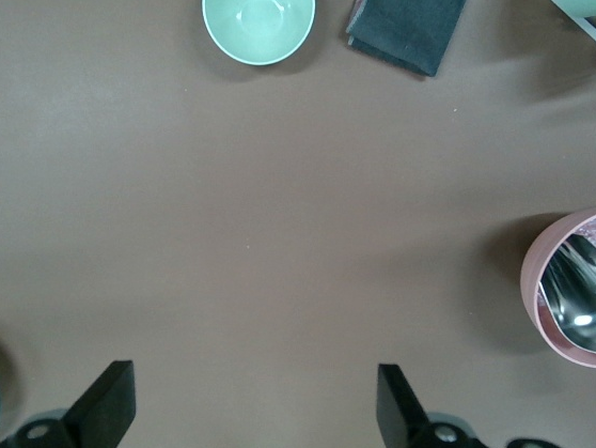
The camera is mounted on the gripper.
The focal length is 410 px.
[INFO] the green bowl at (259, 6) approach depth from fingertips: 0.35 meters
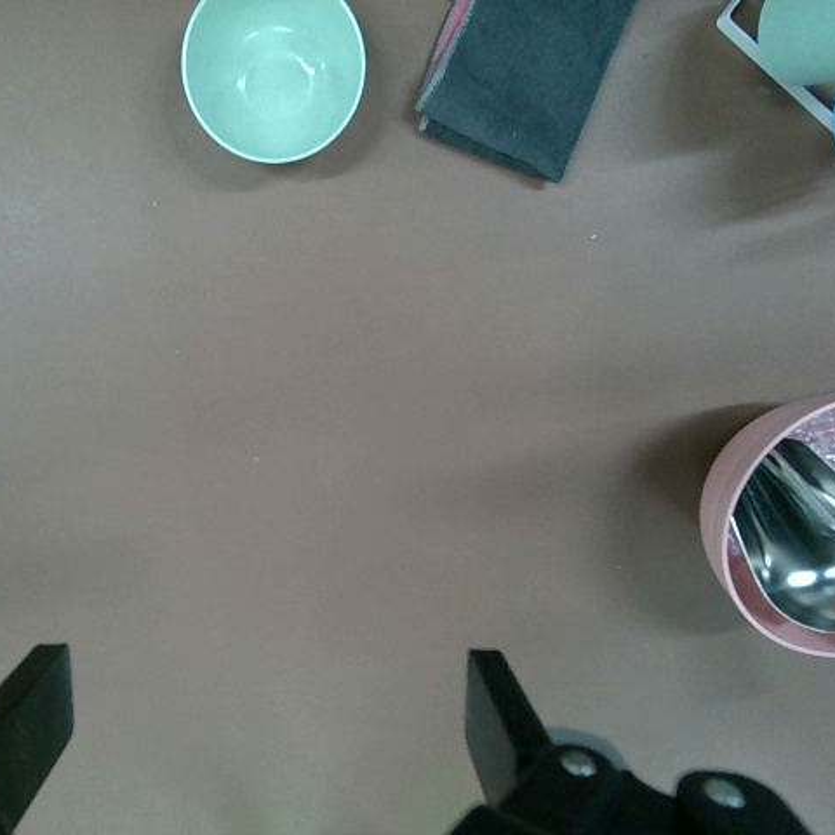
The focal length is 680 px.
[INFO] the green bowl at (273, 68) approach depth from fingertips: 0.35 meters
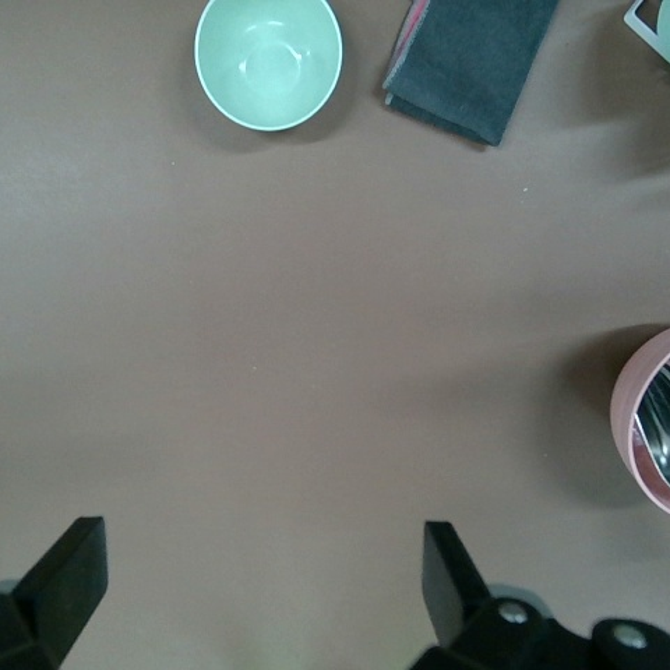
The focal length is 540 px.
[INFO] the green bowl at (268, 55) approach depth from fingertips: 0.35 meters
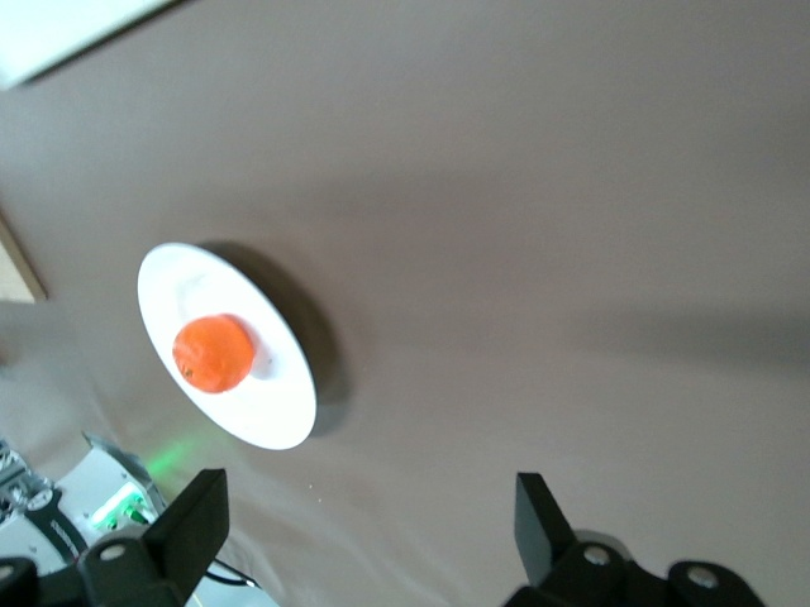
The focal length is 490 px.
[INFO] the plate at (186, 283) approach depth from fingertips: 0.32 meters
